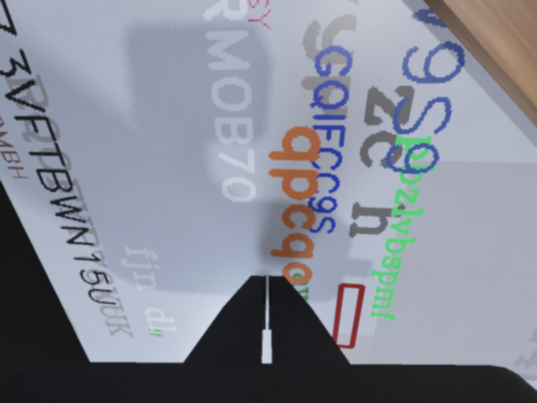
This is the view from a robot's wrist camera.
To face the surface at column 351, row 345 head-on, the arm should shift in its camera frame down.
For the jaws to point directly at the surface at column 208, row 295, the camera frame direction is down.
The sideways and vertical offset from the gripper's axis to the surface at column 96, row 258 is 85 mm to the left and 8 mm up.
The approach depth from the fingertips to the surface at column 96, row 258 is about 14 mm.
